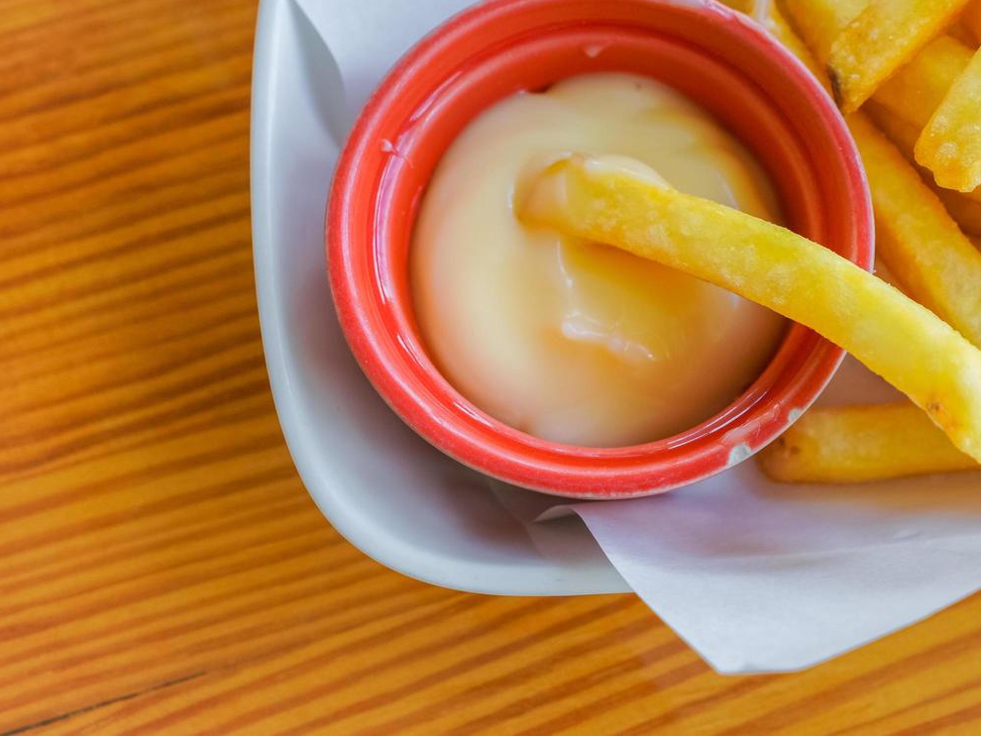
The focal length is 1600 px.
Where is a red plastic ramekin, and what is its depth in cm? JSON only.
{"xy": [532, 62], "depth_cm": 23.0}
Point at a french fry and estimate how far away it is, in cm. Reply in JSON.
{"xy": [783, 286], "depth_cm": 19.0}
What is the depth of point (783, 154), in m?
0.227
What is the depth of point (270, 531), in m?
0.241
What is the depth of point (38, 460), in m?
0.242
